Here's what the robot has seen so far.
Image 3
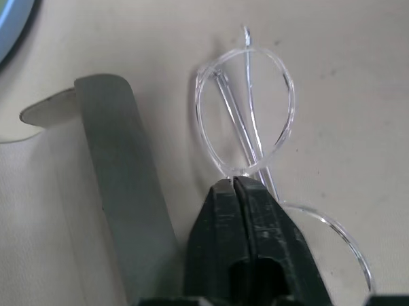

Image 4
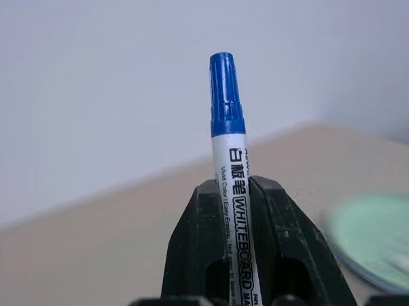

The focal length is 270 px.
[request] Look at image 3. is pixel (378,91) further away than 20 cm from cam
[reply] No.
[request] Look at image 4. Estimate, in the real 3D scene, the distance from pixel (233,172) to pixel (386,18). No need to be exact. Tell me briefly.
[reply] roughly 99 cm
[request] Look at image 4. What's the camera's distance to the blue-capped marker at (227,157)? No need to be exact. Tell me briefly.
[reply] The camera is 9 cm from the blue-capped marker at (227,157).
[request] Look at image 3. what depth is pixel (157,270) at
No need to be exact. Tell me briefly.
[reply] It's 9 cm away.
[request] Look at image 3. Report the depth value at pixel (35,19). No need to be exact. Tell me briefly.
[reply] 17 cm or so.
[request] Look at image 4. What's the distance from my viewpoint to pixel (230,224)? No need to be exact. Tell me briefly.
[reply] About 9 cm.
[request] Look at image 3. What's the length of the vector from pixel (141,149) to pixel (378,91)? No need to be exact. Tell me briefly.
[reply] ~11 cm
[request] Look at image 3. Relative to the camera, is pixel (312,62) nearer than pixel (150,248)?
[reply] No.
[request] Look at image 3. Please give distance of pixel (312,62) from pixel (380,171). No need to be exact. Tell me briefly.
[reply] Around 6 cm, point to point.
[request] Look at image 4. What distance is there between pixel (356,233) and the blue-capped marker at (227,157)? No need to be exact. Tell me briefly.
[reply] About 36 cm, straight-line.
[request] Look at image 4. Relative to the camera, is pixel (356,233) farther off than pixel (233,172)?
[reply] Yes.
